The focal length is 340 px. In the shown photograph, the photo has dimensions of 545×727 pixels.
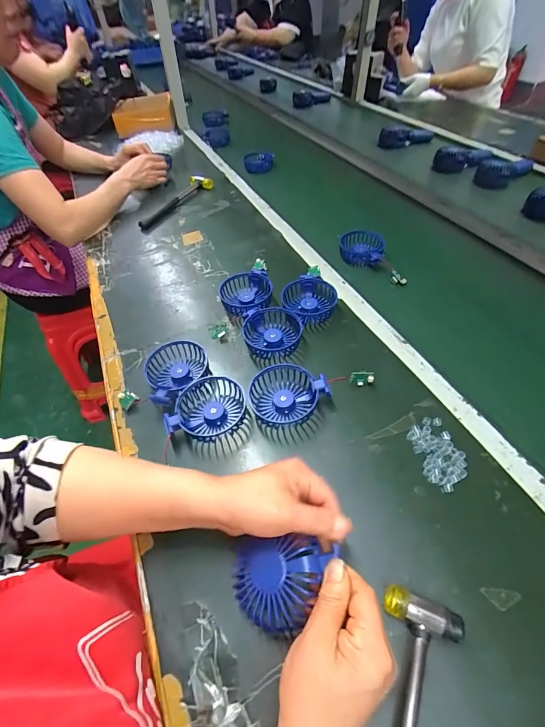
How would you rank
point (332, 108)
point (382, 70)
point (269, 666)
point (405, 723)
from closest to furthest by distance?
1. point (405, 723)
2. point (269, 666)
3. point (382, 70)
4. point (332, 108)

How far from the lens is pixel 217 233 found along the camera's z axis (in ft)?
2.39

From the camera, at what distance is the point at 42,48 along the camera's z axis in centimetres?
146.6

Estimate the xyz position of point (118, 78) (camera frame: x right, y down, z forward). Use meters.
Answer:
(-0.529, -0.981, 1.155)

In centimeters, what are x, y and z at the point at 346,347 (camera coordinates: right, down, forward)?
(11.2, -2.4, 50.7)

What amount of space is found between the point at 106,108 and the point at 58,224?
26.06 inches

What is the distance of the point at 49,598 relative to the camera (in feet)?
0.83

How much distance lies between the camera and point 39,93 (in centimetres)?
111.9

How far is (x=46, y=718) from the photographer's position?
7.18 inches

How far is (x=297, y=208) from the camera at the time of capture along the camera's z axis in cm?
114.2

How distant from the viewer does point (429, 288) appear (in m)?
0.83

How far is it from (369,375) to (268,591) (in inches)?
10.94

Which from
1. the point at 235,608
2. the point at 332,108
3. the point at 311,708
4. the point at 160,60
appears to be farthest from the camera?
the point at 160,60

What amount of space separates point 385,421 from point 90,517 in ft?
1.11

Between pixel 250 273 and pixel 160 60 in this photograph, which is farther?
pixel 160 60

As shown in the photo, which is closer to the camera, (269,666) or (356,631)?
(356,631)

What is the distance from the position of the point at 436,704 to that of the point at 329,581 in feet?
0.42

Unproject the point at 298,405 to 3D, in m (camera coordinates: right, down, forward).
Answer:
(0.035, 0.055, 0.445)

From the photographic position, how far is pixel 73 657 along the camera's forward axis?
0.23 m

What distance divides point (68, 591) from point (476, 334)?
2.716 ft

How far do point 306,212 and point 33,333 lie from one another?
1294 millimetres

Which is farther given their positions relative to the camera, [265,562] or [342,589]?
[265,562]

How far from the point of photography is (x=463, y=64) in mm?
1209
